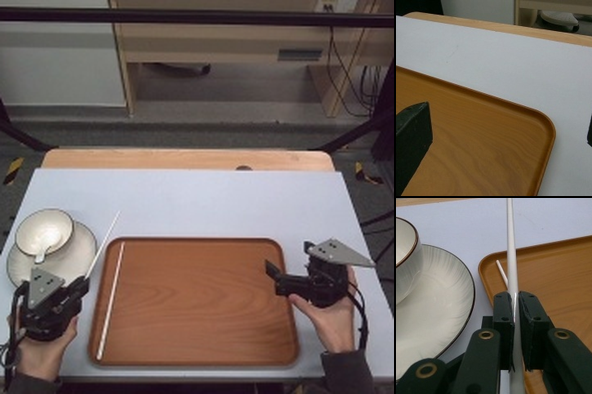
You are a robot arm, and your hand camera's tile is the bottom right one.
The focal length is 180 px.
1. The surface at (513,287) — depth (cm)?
12.6
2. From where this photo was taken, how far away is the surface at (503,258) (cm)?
25.8
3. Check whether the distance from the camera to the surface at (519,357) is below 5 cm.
No
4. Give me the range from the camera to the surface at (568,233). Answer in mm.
317
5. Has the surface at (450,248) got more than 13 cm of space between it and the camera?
Yes
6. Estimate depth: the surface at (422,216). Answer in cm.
34.1
